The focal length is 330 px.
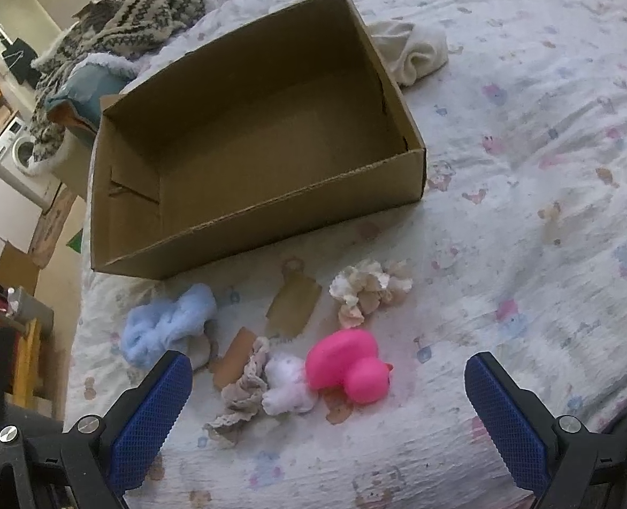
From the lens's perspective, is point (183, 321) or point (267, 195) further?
point (267, 195)

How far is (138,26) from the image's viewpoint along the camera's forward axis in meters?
0.63

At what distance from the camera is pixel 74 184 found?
0.85m

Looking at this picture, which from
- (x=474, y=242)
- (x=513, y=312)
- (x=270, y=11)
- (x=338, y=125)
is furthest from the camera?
(x=270, y=11)

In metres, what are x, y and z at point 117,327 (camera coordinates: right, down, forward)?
(-0.219, 0.080, 0.315)

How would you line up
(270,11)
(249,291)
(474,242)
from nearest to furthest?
1. (474,242)
2. (249,291)
3. (270,11)

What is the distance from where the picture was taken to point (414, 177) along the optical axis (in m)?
0.21

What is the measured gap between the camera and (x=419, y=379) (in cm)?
17.6

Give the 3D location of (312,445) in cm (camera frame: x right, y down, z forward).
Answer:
(-0.2, 11.6, 17.6)

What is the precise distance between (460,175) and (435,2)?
1.505 feet

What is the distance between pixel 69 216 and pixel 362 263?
2379 mm

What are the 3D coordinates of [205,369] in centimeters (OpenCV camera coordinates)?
(-9.1, 9.6, 25.5)

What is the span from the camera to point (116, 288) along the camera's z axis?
340 millimetres

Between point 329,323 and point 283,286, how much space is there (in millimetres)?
49

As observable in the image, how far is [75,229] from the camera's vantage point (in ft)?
5.44

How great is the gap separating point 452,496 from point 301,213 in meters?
0.21

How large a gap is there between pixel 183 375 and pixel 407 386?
0.426 feet

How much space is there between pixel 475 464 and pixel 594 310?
123mm

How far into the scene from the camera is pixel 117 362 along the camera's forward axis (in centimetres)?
29.9

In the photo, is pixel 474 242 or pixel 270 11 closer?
pixel 474 242

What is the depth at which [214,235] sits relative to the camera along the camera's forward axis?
0.24 metres

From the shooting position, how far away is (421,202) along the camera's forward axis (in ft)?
0.84
